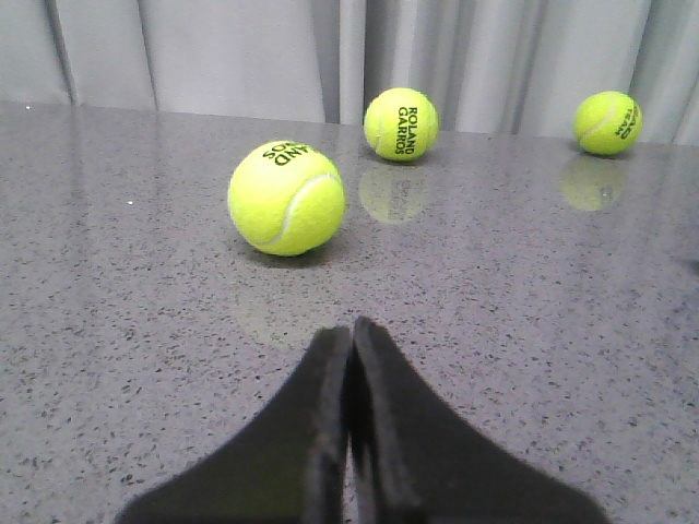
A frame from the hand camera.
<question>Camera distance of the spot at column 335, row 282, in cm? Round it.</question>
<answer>Depth: 30 cm.</answer>
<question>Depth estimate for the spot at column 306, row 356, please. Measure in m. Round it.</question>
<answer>Somewhere near 0.10 m.</answer>
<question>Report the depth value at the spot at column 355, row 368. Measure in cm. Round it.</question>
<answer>Depth: 11 cm.</answer>
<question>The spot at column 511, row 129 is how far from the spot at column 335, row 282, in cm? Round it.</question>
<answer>About 45 cm apart.</answer>
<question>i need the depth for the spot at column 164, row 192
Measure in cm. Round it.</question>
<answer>Approximately 41 cm.</answer>
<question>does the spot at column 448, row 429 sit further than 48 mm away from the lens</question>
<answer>yes</answer>
